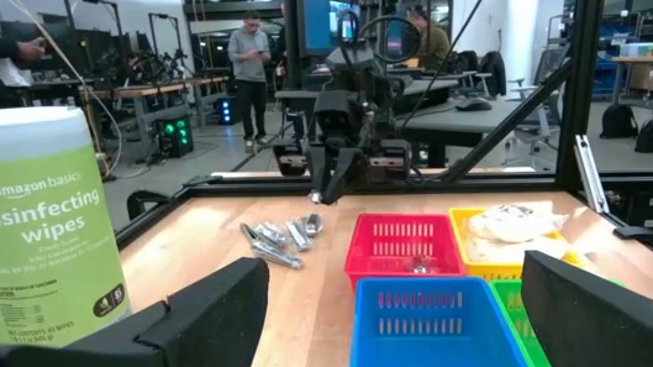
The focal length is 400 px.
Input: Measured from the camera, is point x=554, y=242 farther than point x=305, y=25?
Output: Nope.
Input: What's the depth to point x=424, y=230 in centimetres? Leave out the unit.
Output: 52.8
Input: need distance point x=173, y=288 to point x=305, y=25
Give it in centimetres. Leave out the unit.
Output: 71.6
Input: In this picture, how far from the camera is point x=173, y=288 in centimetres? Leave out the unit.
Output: 50.1
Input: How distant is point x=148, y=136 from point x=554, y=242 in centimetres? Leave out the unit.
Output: 419.4
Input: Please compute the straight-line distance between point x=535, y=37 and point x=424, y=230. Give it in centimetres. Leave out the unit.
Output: 429.4
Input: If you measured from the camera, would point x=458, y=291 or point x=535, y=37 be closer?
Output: point x=458, y=291
